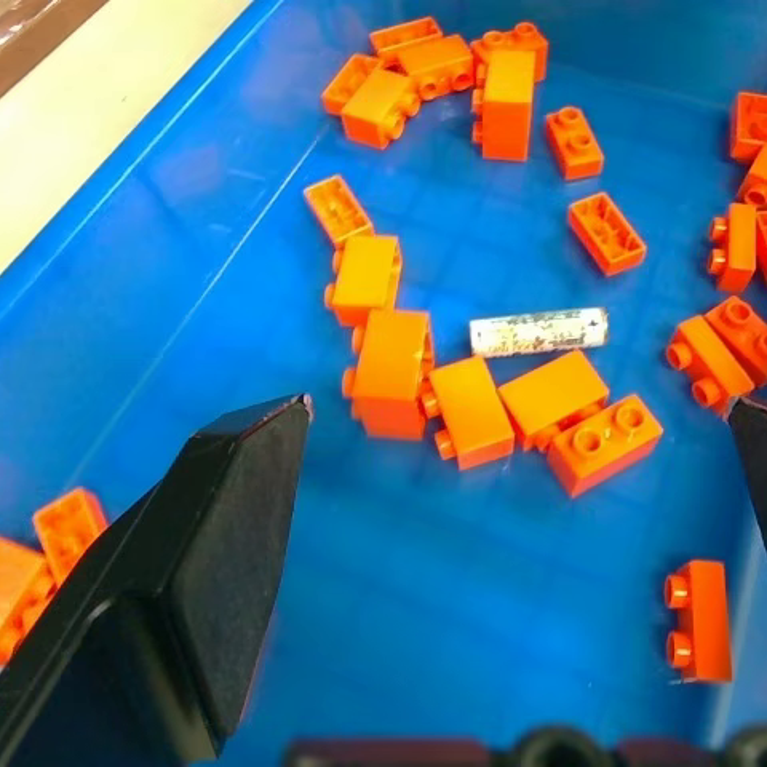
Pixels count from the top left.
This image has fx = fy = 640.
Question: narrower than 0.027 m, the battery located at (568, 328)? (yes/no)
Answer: Yes.

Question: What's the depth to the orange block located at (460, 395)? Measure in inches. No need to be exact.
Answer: Looks like 8 in.

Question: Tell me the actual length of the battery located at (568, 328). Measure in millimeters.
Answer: I'd guess 45 mm.

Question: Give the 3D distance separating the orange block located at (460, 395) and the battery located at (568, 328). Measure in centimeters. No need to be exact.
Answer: Approximately 4 cm.

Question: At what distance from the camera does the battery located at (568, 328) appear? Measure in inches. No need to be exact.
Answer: That's 8 in.

